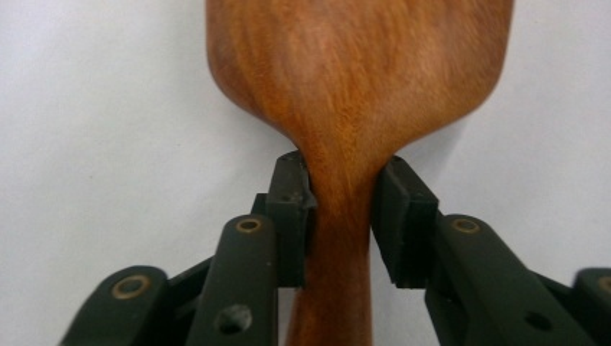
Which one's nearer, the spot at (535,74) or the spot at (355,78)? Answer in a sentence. Weighing the spot at (535,74) against the spot at (355,78) for camera distance, the nearer is the spot at (355,78).
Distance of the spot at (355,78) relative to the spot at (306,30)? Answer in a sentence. Measured in 3D, the distance from the spot at (306,30) to the spot at (355,78) is 0.7 inches.
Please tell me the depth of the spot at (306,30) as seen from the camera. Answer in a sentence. The picture puts the spot at (306,30) at a depth of 3.1 inches.
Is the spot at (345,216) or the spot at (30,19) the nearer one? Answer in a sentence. Of the spot at (30,19) and the spot at (345,216), the one nearer the lens is the spot at (345,216).
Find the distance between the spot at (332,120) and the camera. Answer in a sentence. The spot at (332,120) has a depth from the camera of 3.2 inches.
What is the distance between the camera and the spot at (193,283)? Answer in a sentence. Measured from the camera, the spot at (193,283) is 2.7 inches away.
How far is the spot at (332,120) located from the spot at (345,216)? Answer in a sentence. The distance from the spot at (332,120) to the spot at (345,216) is 1.0 inches.
